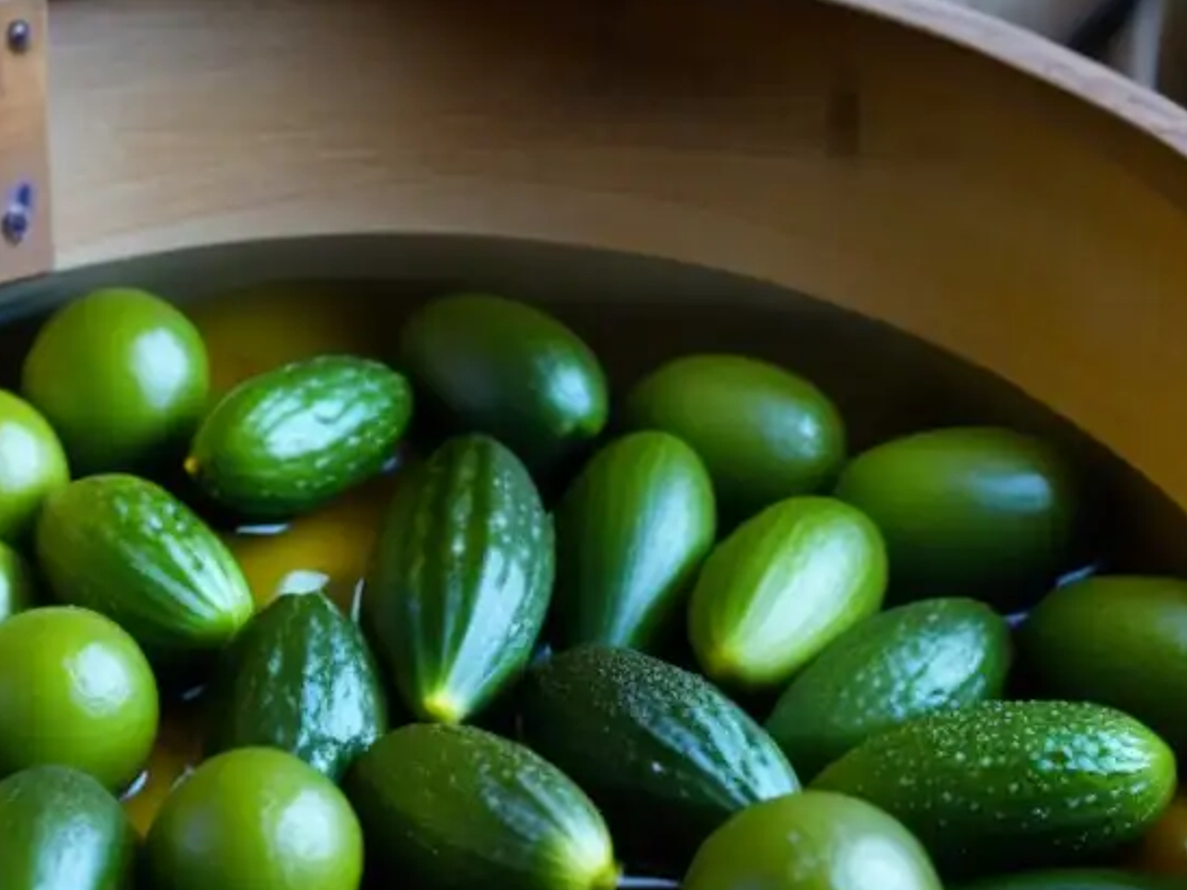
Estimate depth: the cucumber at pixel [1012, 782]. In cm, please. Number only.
102

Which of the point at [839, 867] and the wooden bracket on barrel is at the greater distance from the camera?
wooden bracket on barrel

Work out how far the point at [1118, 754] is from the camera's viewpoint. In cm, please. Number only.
103

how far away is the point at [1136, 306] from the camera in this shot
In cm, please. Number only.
117

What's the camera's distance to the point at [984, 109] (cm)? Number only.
119

